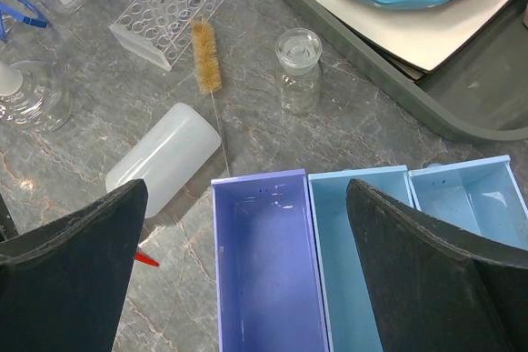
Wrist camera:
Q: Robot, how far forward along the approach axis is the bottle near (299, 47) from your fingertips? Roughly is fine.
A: 7 inches
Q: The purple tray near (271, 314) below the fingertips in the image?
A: yes
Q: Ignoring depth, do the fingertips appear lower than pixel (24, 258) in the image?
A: no
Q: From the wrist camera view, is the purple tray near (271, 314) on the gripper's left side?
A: no
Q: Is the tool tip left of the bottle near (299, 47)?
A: yes
